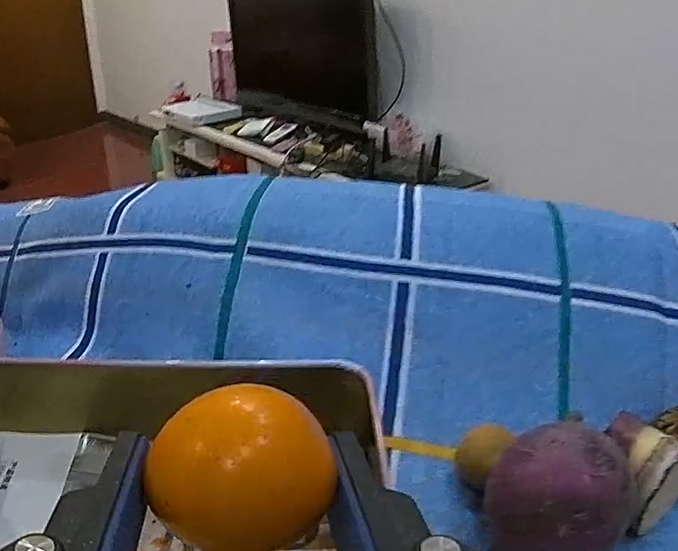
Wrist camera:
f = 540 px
How far from the camera would you say the round purple fruit seen at (558, 493) is?
(a) 3.4 inches (b) 5.5 inches

b

Could you figure out which of pixel (32, 457) and pixel (224, 507) is farther away?
(a) pixel (32, 457) (b) pixel (224, 507)

a

distance camera pixel (246, 7)
(a) 158.8 inches (b) 74.4 inches

b

Please estimate how far pixel (224, 507) lies from the round purple fruit seen at (558, 493).
(a) 4.0 inches (b) 16.0 inches (c) 8.0 inches

a

